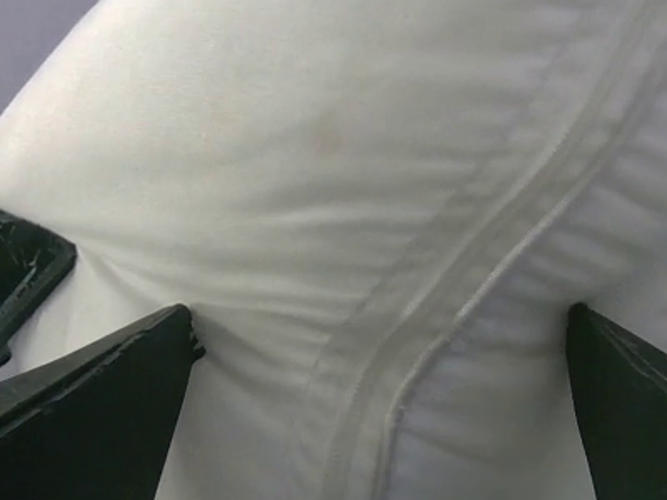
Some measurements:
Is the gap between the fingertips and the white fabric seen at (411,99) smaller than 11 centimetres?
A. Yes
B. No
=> A
